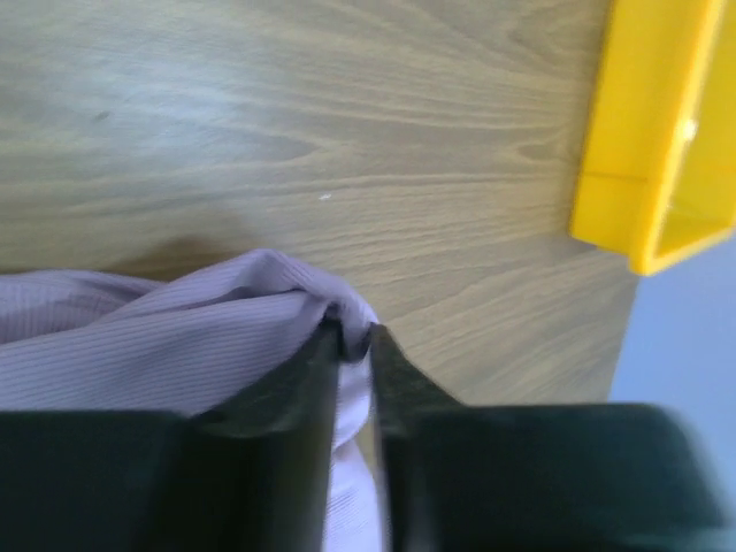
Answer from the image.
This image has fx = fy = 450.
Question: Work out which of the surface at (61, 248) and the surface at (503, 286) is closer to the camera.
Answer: the surface at (61, 248)

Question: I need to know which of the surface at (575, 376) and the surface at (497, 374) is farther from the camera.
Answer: the surface at (575, 376)

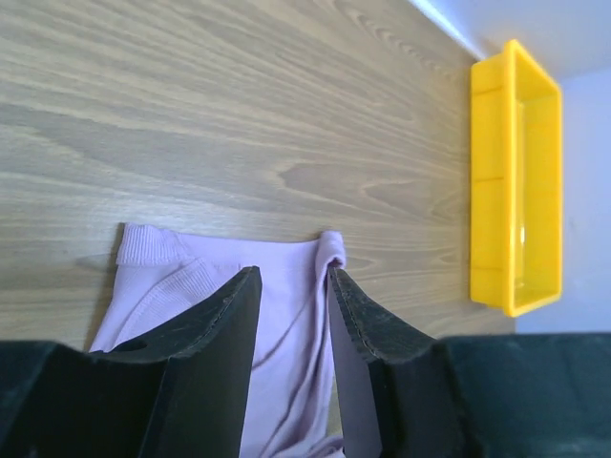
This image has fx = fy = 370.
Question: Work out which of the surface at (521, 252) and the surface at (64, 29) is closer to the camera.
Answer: the surface at (64, 29)

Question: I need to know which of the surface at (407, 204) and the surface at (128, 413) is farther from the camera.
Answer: the surface at (407, 204)

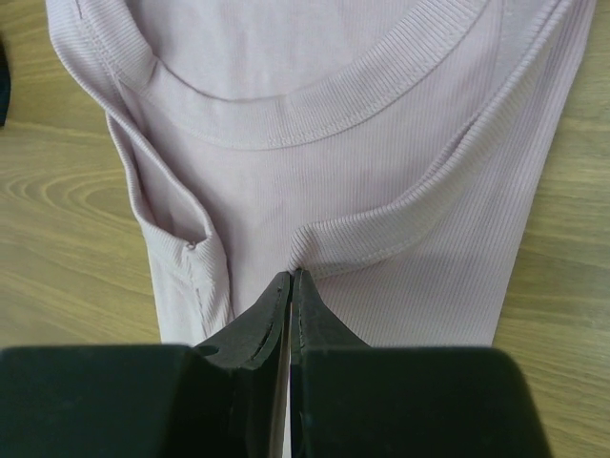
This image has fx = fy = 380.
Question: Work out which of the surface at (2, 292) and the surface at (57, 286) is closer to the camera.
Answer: the surface at (57, 286)

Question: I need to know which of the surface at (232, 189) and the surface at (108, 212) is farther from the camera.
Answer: the surface at (108, 212)

